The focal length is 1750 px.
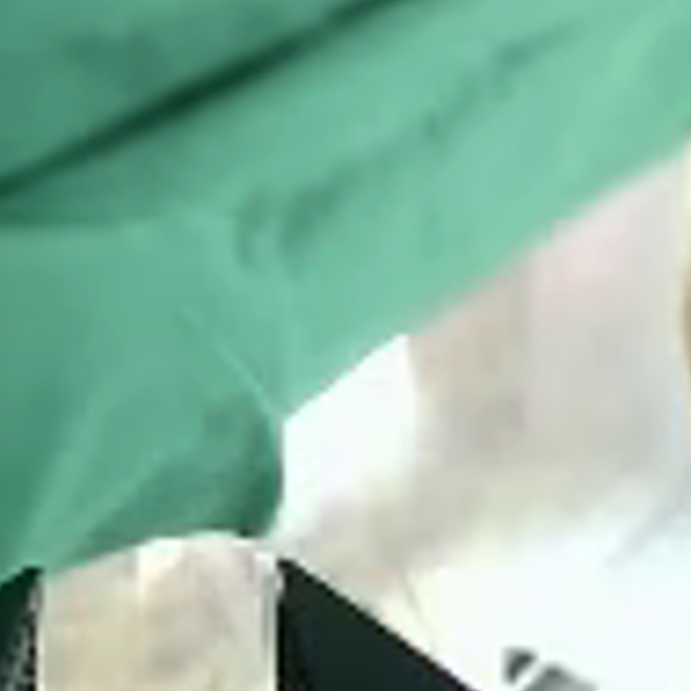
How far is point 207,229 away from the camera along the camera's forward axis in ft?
1.271

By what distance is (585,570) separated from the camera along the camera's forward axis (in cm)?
73.8

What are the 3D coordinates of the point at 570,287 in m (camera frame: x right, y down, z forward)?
(0.082, -0.021, 0.657)

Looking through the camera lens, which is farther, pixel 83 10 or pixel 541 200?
pixel 541 200

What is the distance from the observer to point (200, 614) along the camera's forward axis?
0.487 m

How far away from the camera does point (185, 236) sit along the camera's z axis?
38.0 cm

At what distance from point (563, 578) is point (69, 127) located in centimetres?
41.2

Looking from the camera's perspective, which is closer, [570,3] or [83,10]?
[83,10]

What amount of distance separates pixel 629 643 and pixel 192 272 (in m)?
0.441

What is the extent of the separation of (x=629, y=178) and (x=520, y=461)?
116mm

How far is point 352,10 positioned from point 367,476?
0.169 m

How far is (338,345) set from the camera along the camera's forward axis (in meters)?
0.468

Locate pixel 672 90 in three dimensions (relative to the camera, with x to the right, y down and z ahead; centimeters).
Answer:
(11.3, -8.8, 62.4)

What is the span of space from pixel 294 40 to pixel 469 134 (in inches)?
3.57

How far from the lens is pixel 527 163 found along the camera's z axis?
21.22 inches

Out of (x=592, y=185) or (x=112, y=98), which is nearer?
(x=112, y=98)

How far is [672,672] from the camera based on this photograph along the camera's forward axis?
2.671 ft

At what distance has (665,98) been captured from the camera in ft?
2.036

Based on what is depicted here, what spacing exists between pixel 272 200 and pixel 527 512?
293mm

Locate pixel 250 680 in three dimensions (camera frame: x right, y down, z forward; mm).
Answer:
(-28, 100, 521)

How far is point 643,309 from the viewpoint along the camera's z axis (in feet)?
2.395
